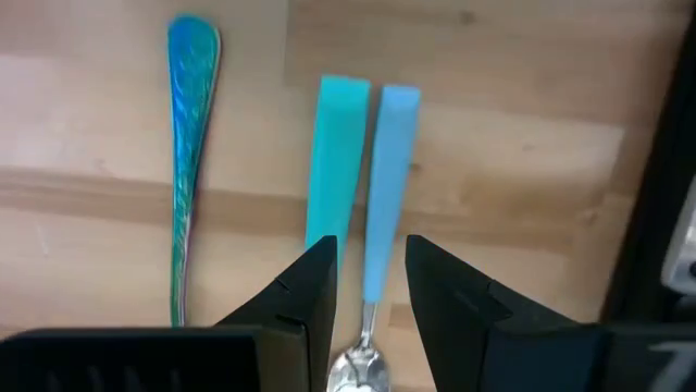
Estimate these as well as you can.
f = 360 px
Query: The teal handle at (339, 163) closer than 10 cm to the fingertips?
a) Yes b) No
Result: a
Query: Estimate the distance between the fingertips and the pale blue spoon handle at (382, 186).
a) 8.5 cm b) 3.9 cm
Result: b
